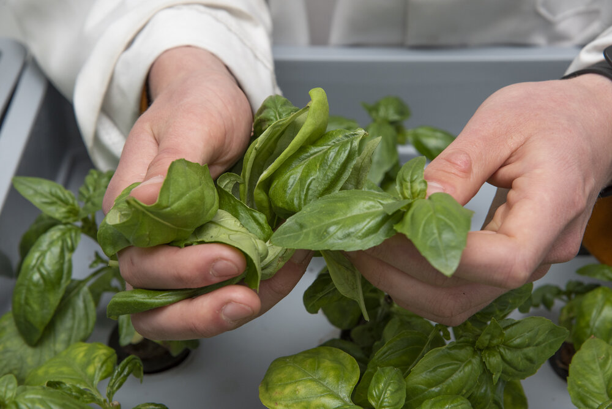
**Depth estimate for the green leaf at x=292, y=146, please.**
46.5 cm.

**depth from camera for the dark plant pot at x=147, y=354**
62.2 cm.

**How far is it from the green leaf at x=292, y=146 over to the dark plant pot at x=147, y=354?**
24.0 cm.

